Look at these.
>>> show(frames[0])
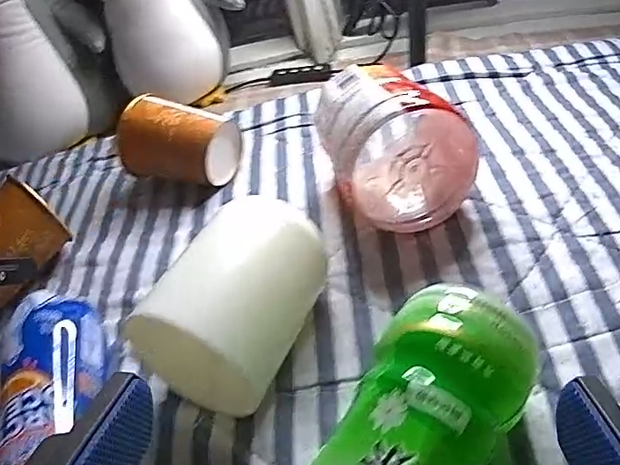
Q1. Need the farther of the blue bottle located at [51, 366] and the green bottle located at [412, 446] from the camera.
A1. the blue bottle

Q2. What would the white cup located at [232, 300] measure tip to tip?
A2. 11.4 cm

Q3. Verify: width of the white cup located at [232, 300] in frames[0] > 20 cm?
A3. no

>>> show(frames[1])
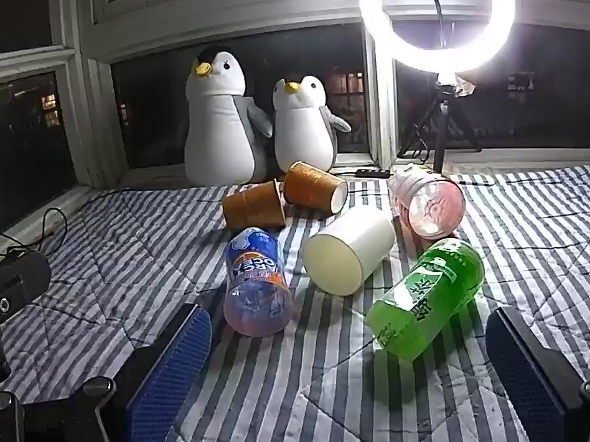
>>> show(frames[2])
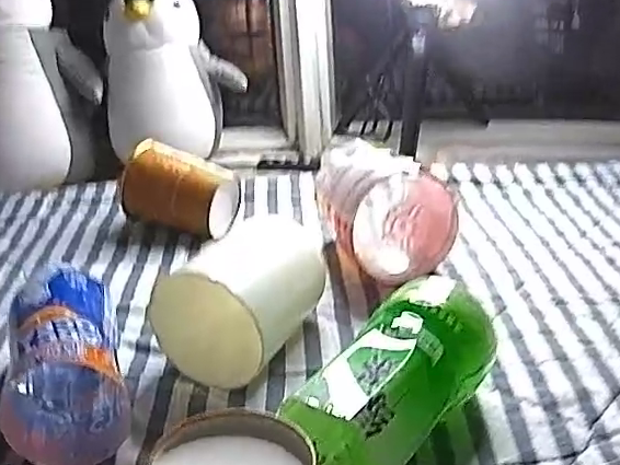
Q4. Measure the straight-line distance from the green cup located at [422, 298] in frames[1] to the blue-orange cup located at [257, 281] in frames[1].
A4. 14.8 cm

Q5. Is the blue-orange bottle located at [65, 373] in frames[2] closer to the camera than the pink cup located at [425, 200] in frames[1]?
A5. yes

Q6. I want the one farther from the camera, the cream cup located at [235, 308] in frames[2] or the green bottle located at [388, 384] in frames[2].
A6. the cream cup

